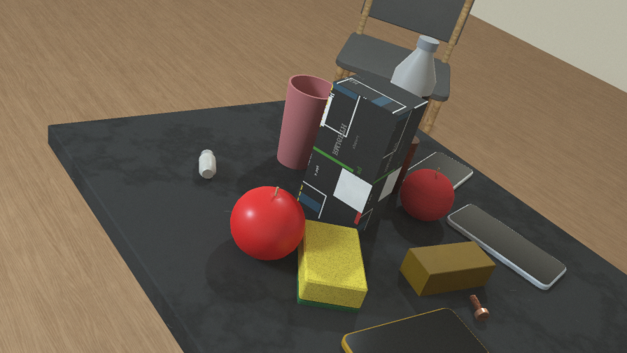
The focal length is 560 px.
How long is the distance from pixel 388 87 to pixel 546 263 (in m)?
0.313

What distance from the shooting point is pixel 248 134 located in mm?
806

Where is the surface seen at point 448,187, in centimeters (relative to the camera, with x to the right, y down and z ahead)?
(17.2, 1.4, 70.6)

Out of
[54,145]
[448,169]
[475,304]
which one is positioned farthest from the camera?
[448,169]

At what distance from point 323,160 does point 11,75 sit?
205.1cm

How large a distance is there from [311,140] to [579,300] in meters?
0.387

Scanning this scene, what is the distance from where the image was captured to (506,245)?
0.723 metres

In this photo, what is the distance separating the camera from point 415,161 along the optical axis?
0.872 metres

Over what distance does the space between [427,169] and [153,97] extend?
1.899m

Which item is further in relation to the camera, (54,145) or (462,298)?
(54,145)

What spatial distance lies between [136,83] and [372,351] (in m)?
2.196

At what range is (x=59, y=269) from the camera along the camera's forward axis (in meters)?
1.478

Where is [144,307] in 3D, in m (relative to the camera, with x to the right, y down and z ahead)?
(-0.440, 0.340, 1.447)

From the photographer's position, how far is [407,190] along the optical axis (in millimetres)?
711

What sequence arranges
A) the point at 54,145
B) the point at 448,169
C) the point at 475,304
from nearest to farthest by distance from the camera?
the point at 475,304
the point at 54,145
the point at 448,169

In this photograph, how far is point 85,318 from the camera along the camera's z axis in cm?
137.1

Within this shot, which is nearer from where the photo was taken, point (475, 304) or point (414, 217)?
point (475, 304)

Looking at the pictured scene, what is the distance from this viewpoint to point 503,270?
69.0cm

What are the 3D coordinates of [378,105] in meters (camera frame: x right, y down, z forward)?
(0.068, -0.074, 0.581)

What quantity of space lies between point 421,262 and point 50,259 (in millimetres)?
1225

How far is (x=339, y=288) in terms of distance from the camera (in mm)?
540

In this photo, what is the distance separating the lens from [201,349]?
0.476 metres
